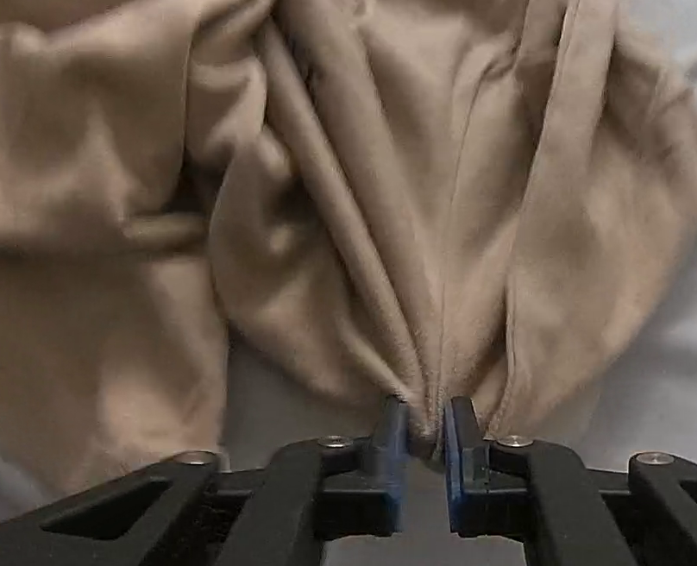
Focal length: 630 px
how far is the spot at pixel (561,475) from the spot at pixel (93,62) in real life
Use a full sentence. The real-world distance between the spot at pixel (93,62) and the spot at pixel (561,475) is approximately 18.0 cm.
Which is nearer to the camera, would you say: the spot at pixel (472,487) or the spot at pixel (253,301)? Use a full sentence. Looking at the spot at pixel (472,487) and the spot at pixel (253,301), what sits nearer the lens is the spot at pixel (472,487).
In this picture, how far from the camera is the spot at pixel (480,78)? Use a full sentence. The range from the camera to the spot at pixel (480,78) is 24.5 cm.
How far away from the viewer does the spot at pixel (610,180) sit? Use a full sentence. Looking through the camera, the spot at pixel (610,180) is about 22.7 cm away.
